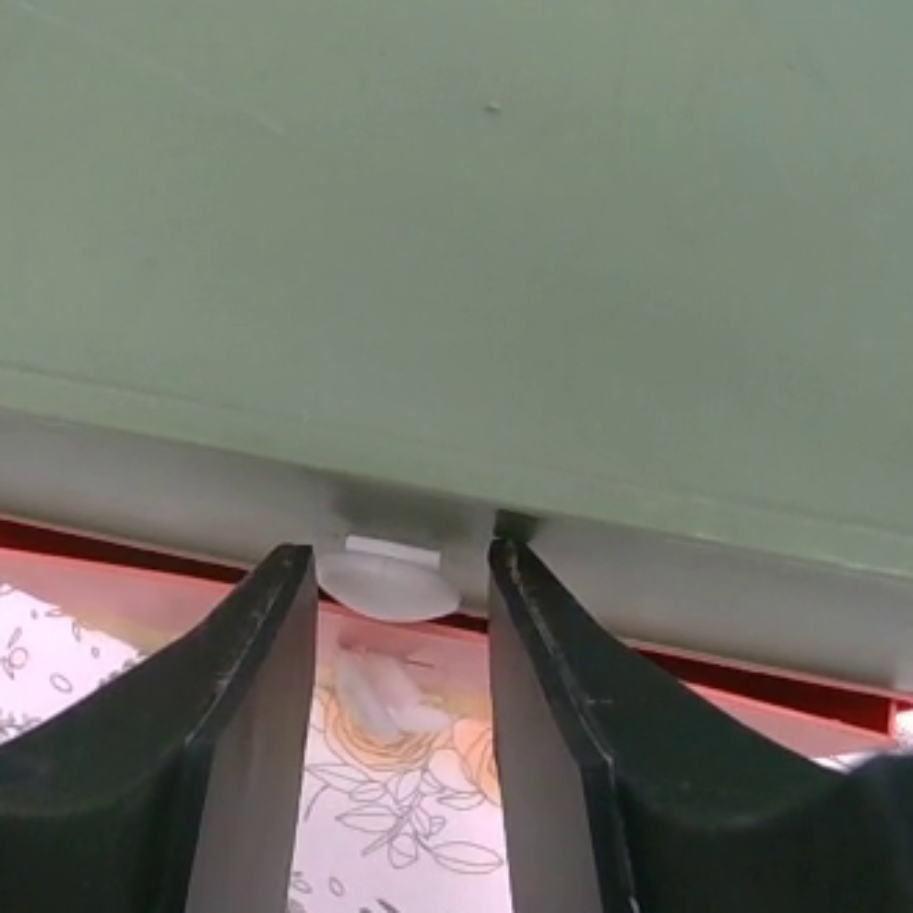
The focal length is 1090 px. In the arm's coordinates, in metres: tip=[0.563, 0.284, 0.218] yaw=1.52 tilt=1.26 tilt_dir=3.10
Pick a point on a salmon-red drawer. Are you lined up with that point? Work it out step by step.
Salmon-red drawer: at (836, 715)
Going straight down, the gripper lands at: (400, 569)
Error right in the picture ≈ 0.073 m
Error up in the picture ≈ -0.013 m
Picture right, in the arm's axes = (cos(yaw), sin(yaw)) = (cos(1.52), sin(1.52)) = (0.051, 0.999)
Picture up, in the arm's axes = (-sin(yaw), cos(yaw)) = (-0.999, 0.051)
Move = error right × picture right + error up × picture up = 0.073 × (0.051, 0.999) + (-0.013) × (-0.999, 0.051) = (0.017, 0.072) m
New position = tip + move = (0.563, 0.284) + (0.017, 0.072) = (0.580, 0.356) m
Distance to move = √(0.017² + 0.072²) = 0.074 m
Lined up (within 0.02 m)? 0.074 ≥ 0.02, so no
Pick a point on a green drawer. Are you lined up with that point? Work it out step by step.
Green drawer: at (626, 156)
Going straight down, the gripper lands at: (400, 569)
Error right in the picture ≈ 0.031 m
Error up in the picture ≈ 0.050 m
Picture right, in the arm's axes = (cos(yaw), sin(yaw)) = (cos(1.52), sin(1.52)) = (0.051, 0.999)
Picture up, in the arm's axes = (-sin(yaw), cos(yaw)) = (-0.999, 0.051)
Move = error right × picture right + error up × picture up = 0.031 × (0.051, 0.999) + 0.050 × (-0.999, 0.051) = (-0.048, 0.034) m
New position = tip + move = (0.563, 0.284) + (-0.048, 0.034) = (0.515, 0.318) m
Distance to move = √((-0.048)² + 0.034²) = 0.059 m
Lined up (within 0.02 m)? 0.059 ≥ 0.02, so no
